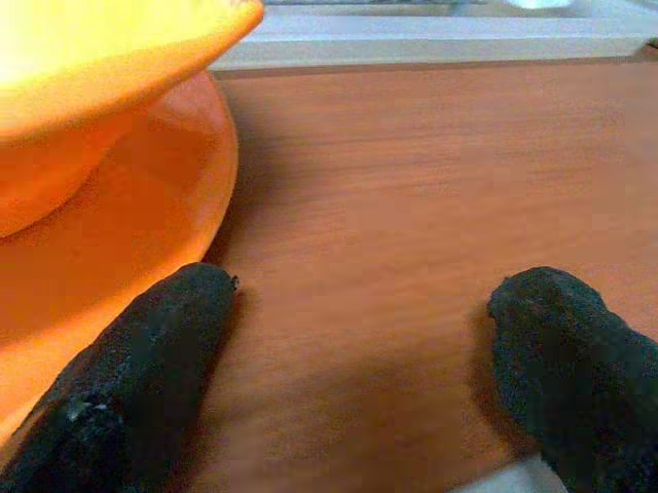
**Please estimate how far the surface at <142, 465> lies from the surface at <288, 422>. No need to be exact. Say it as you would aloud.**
three centimetres

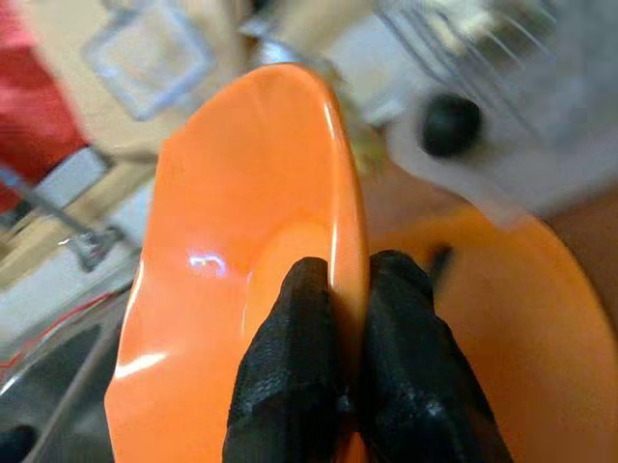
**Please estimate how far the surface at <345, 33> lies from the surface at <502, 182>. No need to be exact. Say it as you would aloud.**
thirty-one centimetres

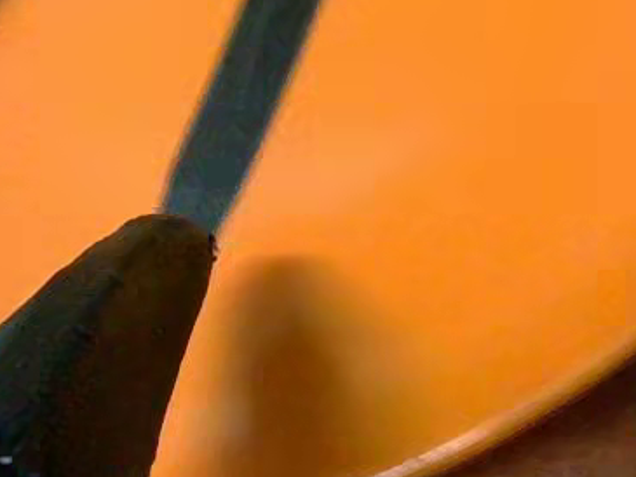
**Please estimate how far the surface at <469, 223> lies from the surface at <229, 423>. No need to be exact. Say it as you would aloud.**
five centimetres

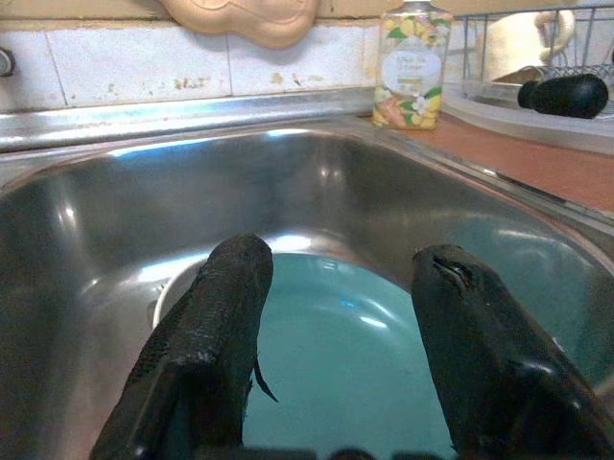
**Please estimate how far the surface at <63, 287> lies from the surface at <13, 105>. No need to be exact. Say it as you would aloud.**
twenty-one centimetres

